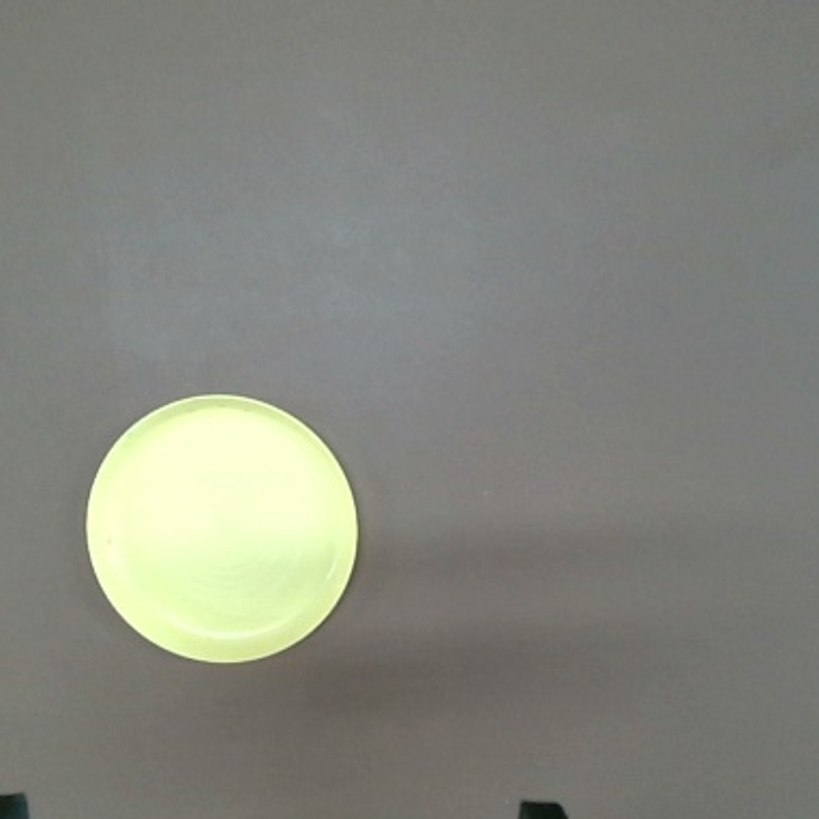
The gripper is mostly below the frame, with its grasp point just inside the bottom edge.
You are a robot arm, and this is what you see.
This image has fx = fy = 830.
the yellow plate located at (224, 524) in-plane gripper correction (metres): left: 0.063, up: 0.006
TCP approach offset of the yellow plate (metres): 0.418
